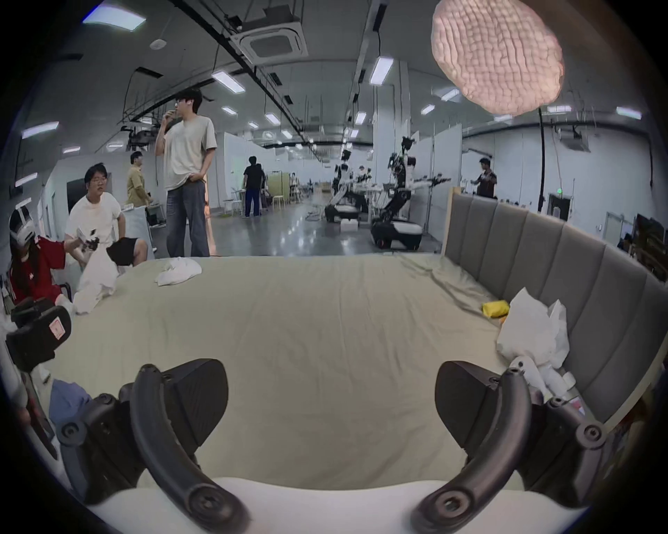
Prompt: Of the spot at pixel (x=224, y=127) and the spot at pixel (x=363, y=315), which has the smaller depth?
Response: the spot at pixel (x=363, y=315)

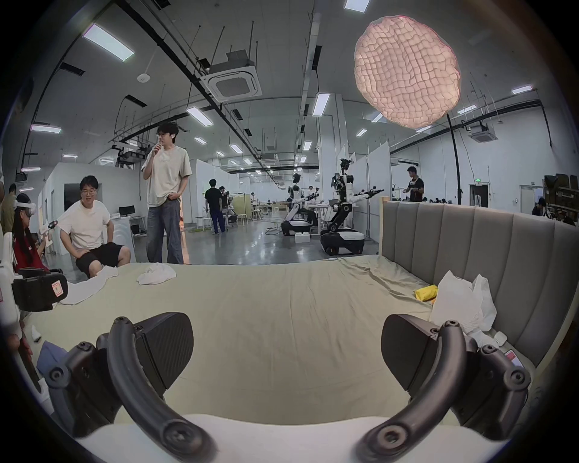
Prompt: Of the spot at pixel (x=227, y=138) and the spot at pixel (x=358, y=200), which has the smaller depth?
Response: the spot at pixel (x=358, y=200)

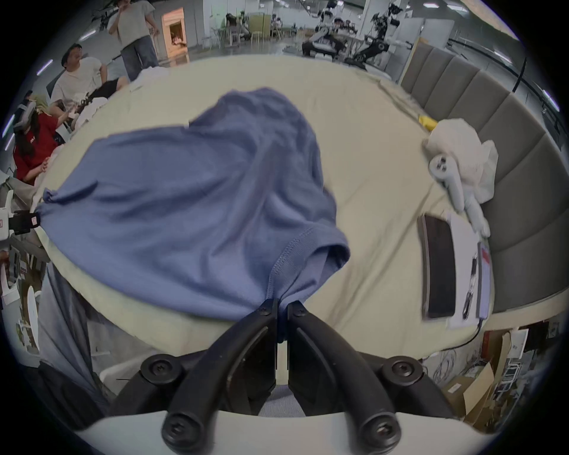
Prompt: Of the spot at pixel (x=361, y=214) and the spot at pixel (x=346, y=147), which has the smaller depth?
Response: the spot at pixel (x=361, y=214)

